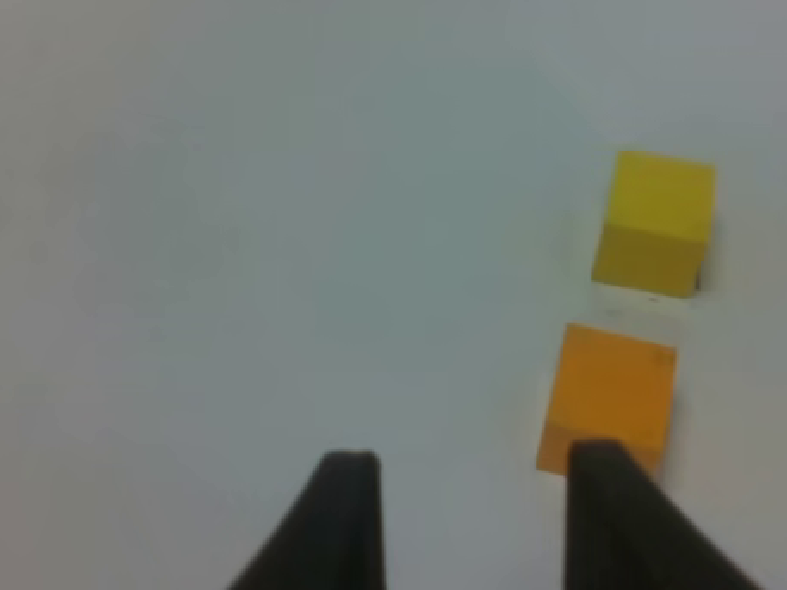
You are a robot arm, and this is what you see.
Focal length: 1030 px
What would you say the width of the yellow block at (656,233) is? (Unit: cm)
4.0 cm

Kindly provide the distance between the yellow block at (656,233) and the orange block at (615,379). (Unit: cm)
6.9 cm

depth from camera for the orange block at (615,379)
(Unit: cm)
36.3 cm

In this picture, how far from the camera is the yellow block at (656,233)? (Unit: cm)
40.2 cm

